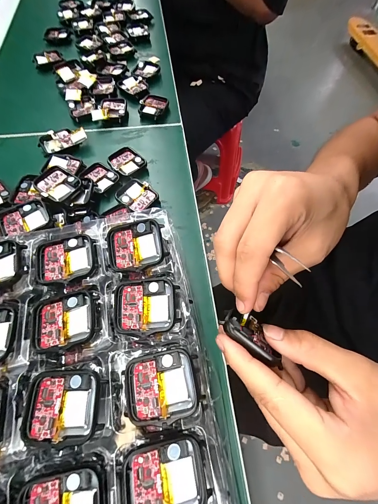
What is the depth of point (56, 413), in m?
0.135
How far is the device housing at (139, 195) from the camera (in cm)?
26.9
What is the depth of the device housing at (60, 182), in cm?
24.6
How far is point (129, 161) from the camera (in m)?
0.286
